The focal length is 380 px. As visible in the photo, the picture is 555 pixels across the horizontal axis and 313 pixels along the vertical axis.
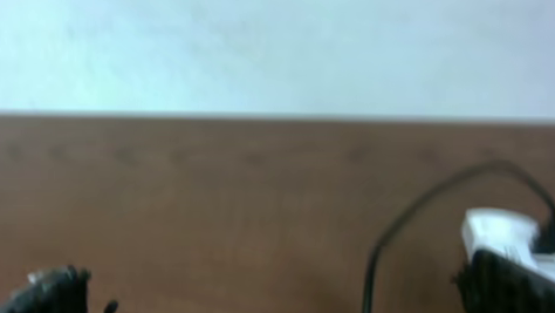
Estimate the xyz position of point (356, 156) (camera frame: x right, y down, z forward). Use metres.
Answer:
(0.103, 0.000, 0.504)

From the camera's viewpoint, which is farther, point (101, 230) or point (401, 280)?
point (101, 230)

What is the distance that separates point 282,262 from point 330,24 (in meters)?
0.312

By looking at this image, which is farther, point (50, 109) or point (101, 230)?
point (50, 109)

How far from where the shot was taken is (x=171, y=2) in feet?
1.681

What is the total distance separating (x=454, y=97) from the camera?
0.538 m

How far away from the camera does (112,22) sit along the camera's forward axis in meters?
0.542

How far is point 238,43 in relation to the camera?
0.536 metres

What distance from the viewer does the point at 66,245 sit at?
1.353 ft

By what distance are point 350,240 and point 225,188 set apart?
6.54 inches

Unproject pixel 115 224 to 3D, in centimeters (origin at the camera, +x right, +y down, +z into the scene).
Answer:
(-18.9, 7.9, 43.4)

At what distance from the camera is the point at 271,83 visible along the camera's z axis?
566 millimetres

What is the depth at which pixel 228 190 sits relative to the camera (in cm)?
46.8

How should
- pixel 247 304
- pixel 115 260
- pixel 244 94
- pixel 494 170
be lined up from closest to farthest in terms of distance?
pixel 247 304 → pixel 115 260 → pixel 494 170 → pixel 244 94

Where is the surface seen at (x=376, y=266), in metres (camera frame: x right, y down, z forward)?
(0.094, 0.105, 0.367)

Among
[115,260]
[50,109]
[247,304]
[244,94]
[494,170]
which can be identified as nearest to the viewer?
[247,304]

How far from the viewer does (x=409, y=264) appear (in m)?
0.366

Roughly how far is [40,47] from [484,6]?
637 millimetres

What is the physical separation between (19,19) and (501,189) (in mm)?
704

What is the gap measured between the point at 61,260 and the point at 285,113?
36.2cm

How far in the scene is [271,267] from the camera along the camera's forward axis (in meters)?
0.373

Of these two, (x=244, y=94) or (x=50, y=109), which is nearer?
(x=244, y=94)

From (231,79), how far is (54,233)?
0.314 meters
